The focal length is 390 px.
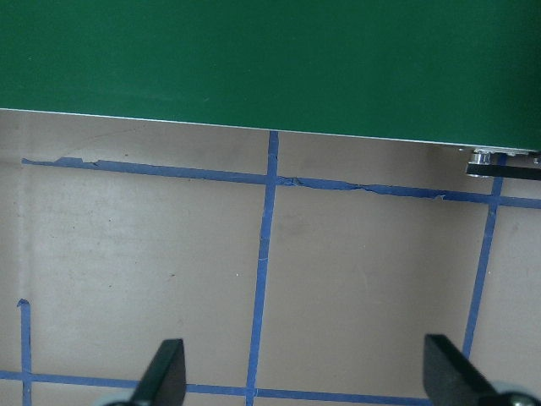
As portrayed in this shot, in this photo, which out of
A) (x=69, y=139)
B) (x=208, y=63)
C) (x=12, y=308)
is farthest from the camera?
(x=12, y=308)

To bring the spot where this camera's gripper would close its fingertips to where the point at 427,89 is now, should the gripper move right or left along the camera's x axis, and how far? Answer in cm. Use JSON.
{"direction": "right", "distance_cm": 11.7}

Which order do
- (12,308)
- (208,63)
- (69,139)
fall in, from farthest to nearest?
1. (12,308)
2. (69,139)
3. (208,63)

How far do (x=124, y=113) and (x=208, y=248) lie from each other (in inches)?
6.42

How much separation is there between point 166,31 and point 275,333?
319 millimetres

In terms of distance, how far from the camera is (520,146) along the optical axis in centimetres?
33.4

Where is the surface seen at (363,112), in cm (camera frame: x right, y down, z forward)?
(7.6, -7.6, 32.7)

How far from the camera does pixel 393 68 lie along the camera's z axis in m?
0.324

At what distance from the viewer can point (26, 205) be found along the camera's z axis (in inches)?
15.85

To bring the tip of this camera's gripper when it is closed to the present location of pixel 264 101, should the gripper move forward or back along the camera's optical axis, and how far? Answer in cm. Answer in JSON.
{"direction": "forward", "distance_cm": 16.4}

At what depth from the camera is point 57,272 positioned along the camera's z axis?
416 millimetres

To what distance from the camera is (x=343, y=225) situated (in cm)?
41.8

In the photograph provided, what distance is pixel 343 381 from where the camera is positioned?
44.8 cm

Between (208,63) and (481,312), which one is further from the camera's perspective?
(481,312)

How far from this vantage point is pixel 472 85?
32.8 cm

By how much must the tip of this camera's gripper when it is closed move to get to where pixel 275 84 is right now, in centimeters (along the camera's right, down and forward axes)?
(-0.9, -15.5, 16.2)

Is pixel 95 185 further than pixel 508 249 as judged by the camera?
No

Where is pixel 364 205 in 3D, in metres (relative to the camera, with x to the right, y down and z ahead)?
(0.098, 0.003, 0.415)

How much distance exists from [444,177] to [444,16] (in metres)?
0.161

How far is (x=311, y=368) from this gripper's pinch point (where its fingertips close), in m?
0.314

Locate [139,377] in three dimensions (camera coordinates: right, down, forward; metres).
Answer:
(-0.149, 0.195, 0.439)

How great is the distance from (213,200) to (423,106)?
0.218 meters

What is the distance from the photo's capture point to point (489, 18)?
320mm

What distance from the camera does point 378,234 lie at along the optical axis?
421 millimetres

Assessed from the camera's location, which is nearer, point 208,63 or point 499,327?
point 208,63

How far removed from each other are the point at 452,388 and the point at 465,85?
11.00 inches

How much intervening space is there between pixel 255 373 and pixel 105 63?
349 millimetres
